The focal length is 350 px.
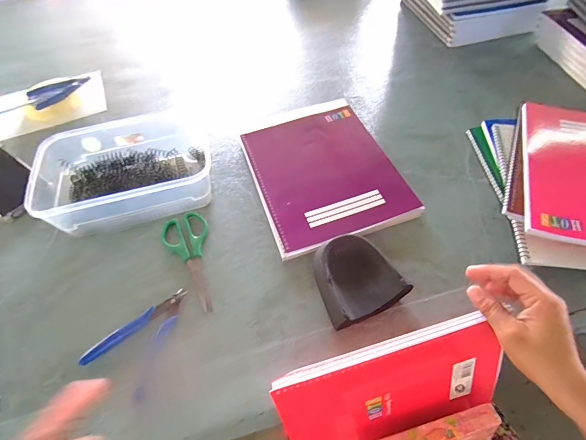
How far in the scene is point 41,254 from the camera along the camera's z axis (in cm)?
49.9

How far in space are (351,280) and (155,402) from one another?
0.811ft

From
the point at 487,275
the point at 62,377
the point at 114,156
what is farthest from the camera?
the point at 114,156

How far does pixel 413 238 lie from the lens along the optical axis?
452 millimetres

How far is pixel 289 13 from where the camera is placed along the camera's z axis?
1.196 m

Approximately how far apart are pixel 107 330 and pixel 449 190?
48.3 centimetres

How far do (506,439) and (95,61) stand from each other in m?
1.082

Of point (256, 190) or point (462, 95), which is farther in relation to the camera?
point (462, 95)

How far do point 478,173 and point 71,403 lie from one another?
53.7cm

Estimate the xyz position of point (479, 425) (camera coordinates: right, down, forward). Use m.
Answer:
(0.204, 0.224, 0.362)

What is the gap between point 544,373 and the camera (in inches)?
11.13

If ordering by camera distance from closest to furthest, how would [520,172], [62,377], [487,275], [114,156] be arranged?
[487,275]
[62,377]
[520,172]
[114,156]

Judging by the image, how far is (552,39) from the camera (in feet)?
2.134

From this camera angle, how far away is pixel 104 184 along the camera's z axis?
0.551m

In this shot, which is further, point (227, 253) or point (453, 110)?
point (453, 110)

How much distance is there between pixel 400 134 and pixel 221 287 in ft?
1.229

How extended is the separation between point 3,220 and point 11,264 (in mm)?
82

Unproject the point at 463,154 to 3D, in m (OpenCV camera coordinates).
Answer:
(0.267, -0.102, 0.532)

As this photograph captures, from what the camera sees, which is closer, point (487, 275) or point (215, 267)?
point (487, 275)

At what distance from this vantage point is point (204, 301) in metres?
0.421

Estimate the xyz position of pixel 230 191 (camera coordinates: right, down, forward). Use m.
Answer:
(-0.093, -0.041, 0.528)

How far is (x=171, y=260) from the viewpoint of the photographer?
46.0cm

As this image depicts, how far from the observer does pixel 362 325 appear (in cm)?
38.6
